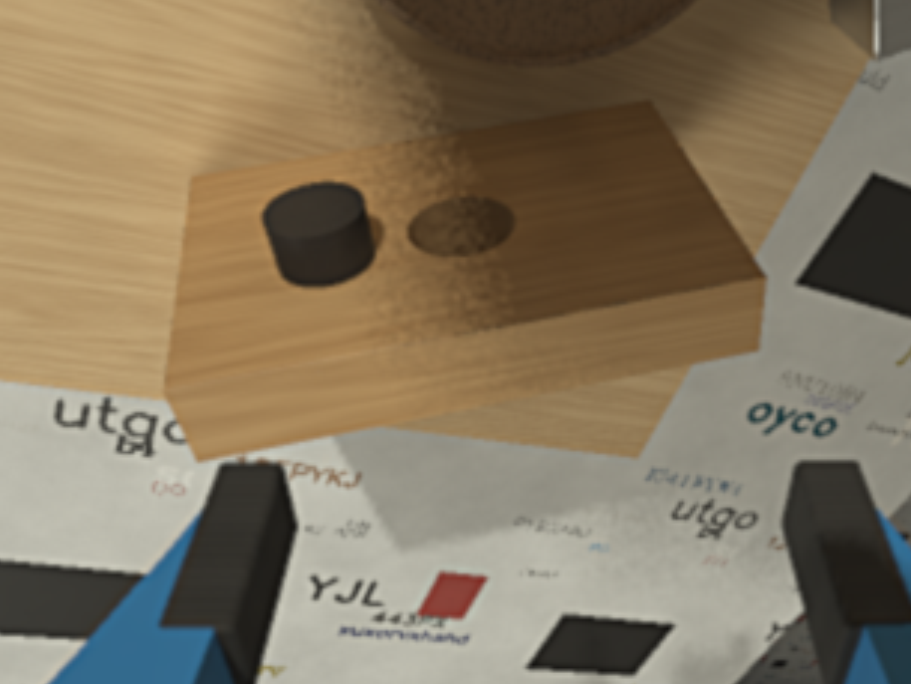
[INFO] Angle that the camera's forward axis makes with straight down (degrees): 39°
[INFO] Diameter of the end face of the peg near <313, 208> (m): 0.03 m
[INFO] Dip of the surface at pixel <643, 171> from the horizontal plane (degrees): 90°
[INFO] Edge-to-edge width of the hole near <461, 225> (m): 0.03 m
